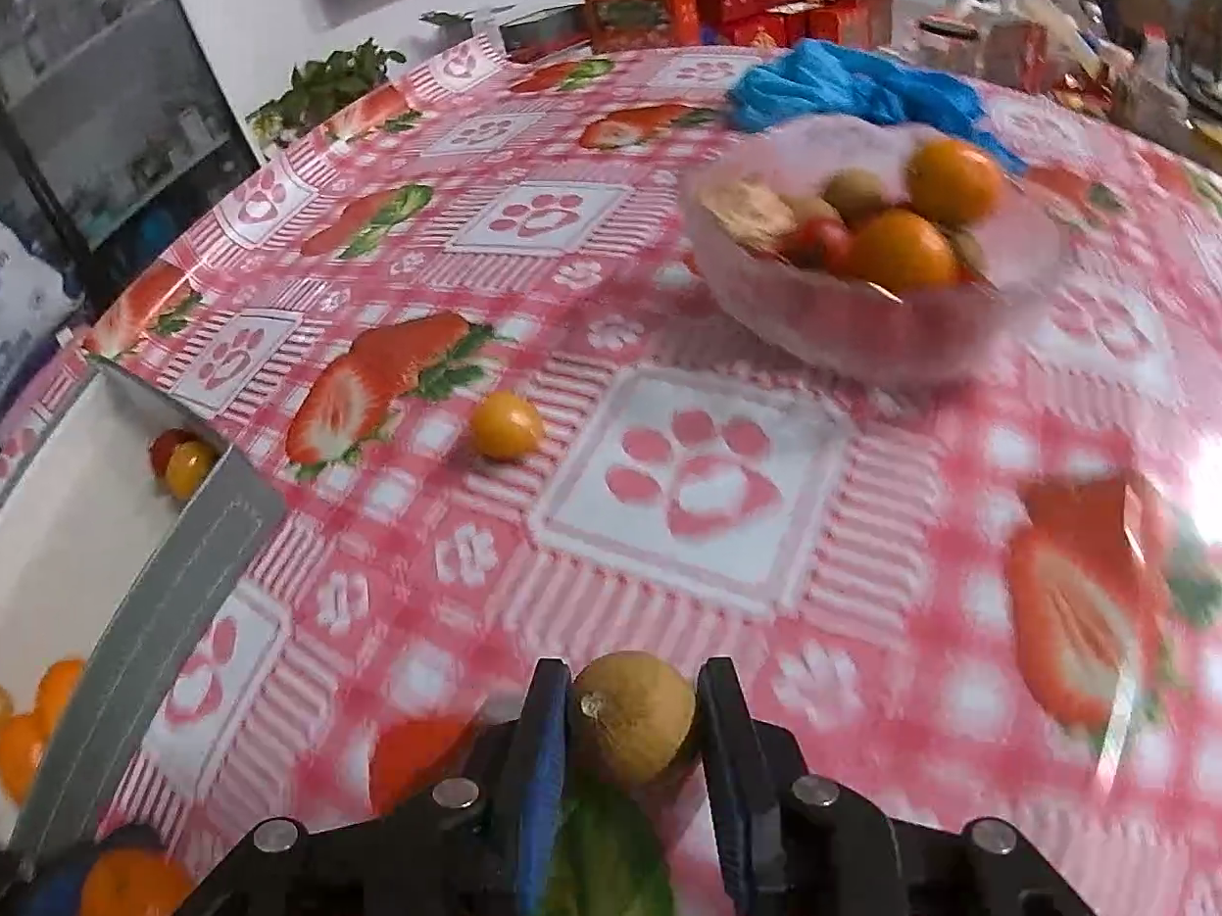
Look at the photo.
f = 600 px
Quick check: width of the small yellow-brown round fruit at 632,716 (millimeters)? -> 20 mm
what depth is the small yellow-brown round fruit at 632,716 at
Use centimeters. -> 10.1 cm
